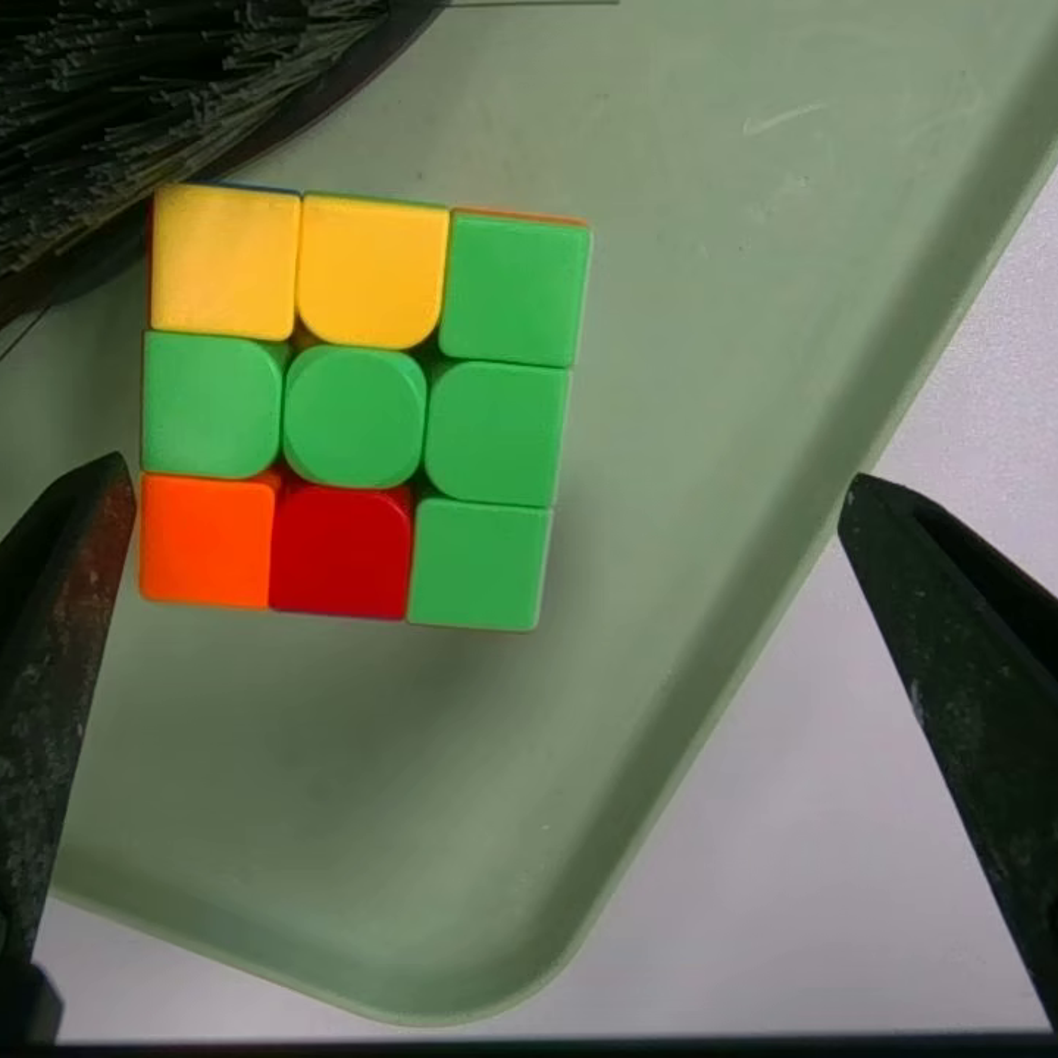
Would a ruler show the puzzle cube as wider than 8 cm?
[a] Yes
[b] No
Answer:
b
How far away from the viewer does the puzzle cube sit?
[a] 50 cm
[b] 25 cm
[c] 12 cm
Answer:
c
